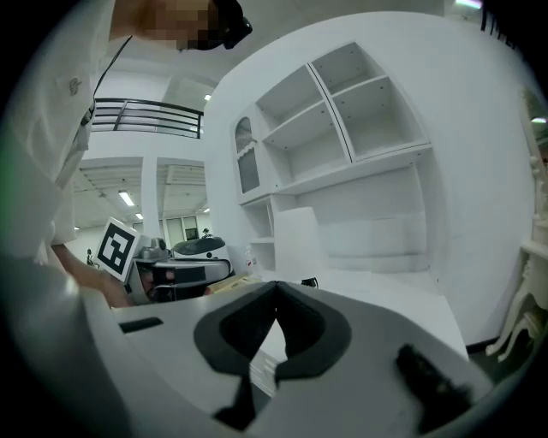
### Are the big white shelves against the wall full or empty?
The big white shelves look empty.

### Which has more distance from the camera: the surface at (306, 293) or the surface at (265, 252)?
The surface at (265, 252) is more distant.

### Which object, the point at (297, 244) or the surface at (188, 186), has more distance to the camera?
The surface at (188, 186), I'd say.

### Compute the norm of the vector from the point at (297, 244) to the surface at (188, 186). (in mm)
approx 3899 millimetres

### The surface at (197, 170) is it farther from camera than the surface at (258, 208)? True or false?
true

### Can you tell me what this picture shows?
A wide-angle view past a dark gripper shows a white room with a built-in-style shelf unit and desk, a person leaning in at the left, and a railing above.

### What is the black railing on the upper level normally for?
Keeping people from falling

